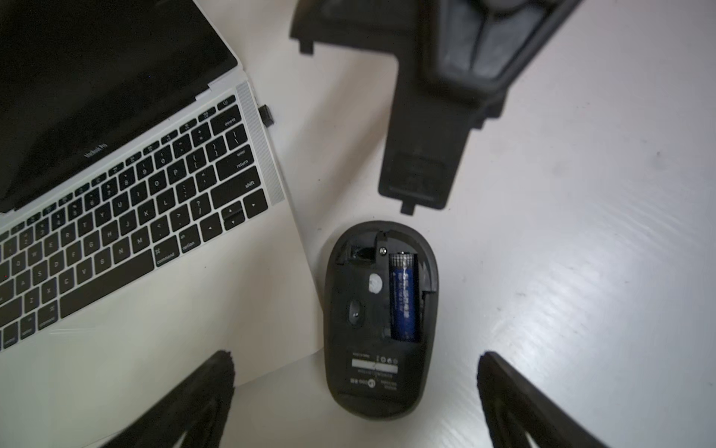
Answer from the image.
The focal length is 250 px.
- Of the two, the surface at <472, 194> and the blue battery at <404, 294>, which is closest to the camera?
- The blue battery at <404, 294>
- Pick the nearer of the surface at <117, 154> and the wireless mouse receiver at <266, 115>.
- The wireless mouse receiver at <266, 115>
- Which is nearest the camera out of the surface at <576, 348> and the surface at <103, 265>?
- The surface at <576, 348>
- The surface at <642, 108> — depth? I need it in centimetres.
- 14.0 cm
